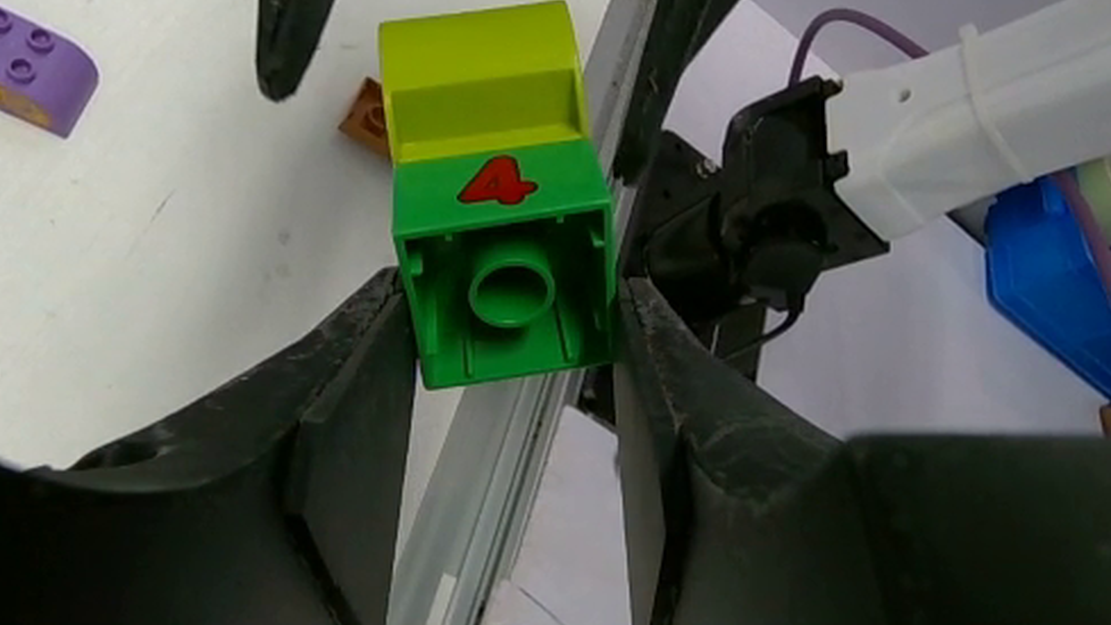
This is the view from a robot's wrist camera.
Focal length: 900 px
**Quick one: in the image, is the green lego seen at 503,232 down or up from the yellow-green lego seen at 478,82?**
Down

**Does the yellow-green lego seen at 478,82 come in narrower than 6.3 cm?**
Yep

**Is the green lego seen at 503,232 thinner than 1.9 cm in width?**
Nope

